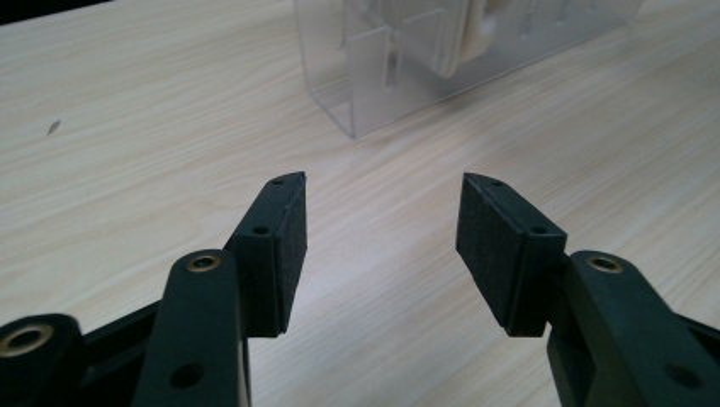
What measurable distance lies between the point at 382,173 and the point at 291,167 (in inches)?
2.23

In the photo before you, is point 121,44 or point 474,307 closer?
point 474,307

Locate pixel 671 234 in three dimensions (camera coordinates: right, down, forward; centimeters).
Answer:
(16.1, 1.6, 18.9)

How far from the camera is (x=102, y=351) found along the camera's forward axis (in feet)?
0.211

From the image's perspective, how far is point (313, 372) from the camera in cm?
15.2

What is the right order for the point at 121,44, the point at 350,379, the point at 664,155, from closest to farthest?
1. the point at 350,379
2. the point at 664,155
3. the point at 121,44

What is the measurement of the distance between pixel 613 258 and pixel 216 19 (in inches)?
15.56

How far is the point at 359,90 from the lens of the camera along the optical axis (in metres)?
0.213

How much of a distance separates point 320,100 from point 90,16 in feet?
0.959

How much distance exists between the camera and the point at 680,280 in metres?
0.173

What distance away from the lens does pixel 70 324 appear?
59 millimetres

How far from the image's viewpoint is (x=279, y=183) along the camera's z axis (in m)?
0.103

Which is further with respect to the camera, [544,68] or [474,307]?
[544,68]

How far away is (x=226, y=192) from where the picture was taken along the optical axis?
0.706 feet

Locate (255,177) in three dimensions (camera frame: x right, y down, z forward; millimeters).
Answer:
(-63, -16, 222)

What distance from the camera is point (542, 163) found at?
224mm

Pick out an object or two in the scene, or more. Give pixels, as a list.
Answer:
- clear stand [374,68]

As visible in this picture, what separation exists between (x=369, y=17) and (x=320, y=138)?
8.8cm
